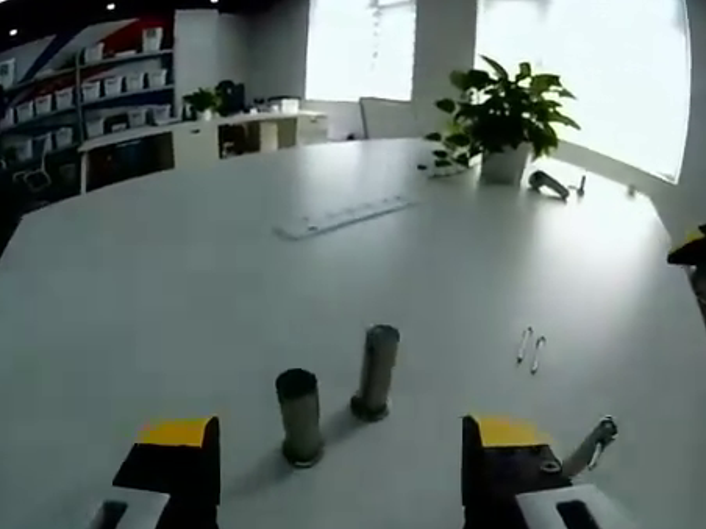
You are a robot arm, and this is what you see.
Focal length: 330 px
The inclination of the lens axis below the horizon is 29°.
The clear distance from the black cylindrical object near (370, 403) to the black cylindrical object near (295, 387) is 3.4 centimeters.
